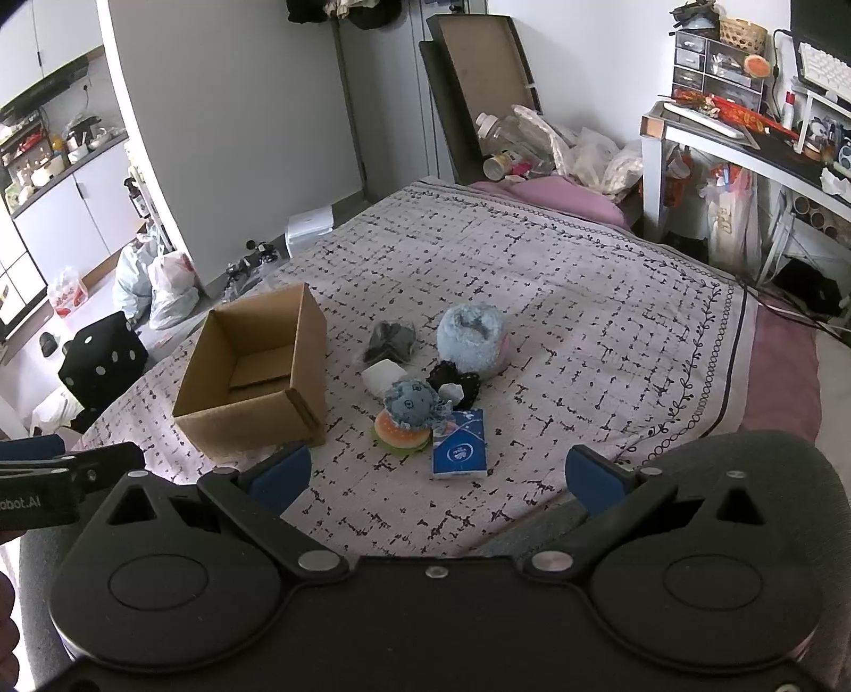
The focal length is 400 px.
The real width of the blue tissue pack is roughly 2.1 inches.
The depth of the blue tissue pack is 14.7 inches.
